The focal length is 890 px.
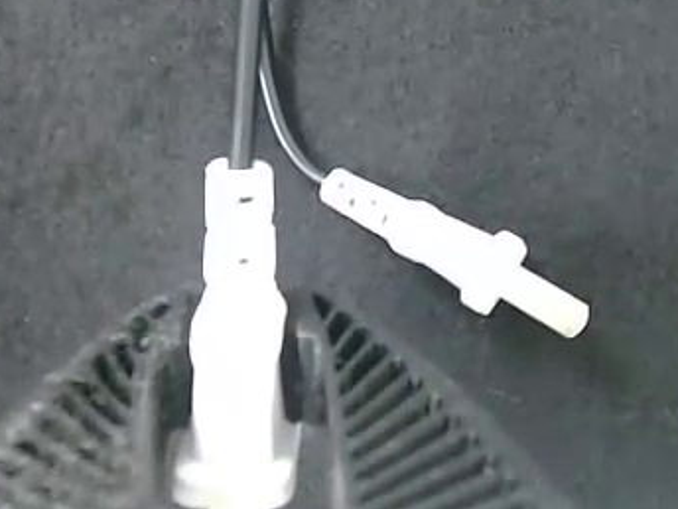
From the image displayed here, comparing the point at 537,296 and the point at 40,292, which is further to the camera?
the point at 40,292

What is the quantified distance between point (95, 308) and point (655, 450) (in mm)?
108

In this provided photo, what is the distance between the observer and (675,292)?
16.8cm

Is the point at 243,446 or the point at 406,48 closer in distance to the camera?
the point at 243,446

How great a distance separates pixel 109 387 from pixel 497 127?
0.317 feet

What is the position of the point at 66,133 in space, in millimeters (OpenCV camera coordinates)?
(-55, -25, 179)

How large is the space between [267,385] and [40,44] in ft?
0.330

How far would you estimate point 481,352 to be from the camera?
170 millimetres

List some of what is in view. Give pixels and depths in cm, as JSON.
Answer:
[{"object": "white plug", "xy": [239, 391], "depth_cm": 11.7}]

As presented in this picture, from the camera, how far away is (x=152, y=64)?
0.586 feet

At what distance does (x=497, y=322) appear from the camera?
0.170 meters

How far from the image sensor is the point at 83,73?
0.180 m

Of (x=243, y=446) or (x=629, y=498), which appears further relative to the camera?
(x=629, y=498)

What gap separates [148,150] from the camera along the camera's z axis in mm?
177

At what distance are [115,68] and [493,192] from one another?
8.0cm

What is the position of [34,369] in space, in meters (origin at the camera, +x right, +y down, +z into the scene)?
(-0.060, 0.022, 0.175)

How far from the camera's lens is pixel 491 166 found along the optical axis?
173 mm

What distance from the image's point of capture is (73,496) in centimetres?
9.1
